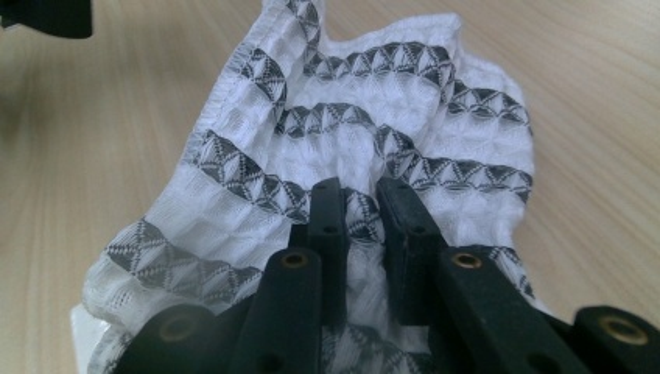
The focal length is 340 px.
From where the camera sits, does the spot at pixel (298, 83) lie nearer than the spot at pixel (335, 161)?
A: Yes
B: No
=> B
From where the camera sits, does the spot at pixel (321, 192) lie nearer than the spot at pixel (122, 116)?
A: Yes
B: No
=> A
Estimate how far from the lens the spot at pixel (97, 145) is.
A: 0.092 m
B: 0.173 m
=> B
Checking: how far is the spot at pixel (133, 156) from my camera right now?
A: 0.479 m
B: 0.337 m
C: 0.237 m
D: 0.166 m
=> D
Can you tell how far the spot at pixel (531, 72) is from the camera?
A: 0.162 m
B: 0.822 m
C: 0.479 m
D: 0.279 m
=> A
